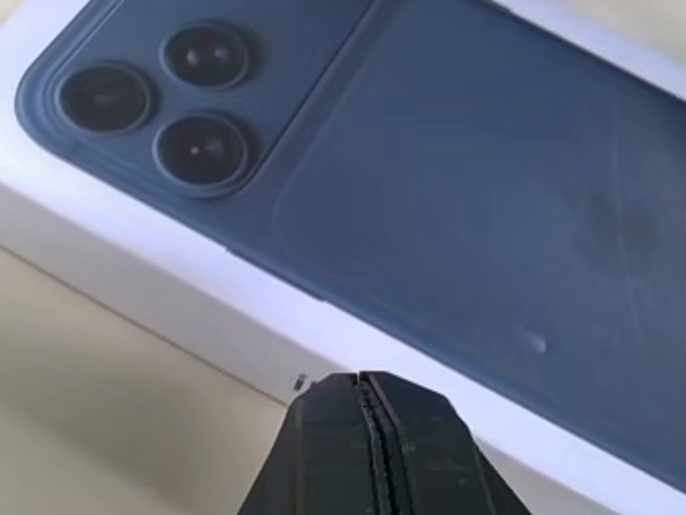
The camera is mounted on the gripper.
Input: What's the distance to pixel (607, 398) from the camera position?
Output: The camera is 117mm from pixel (607, 398).
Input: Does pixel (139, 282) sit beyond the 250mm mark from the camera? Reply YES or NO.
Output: NO.
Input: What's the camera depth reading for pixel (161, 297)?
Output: It's about 119mm away.
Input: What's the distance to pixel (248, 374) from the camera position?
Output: Pixel (248, 374) sits about 125mm away.
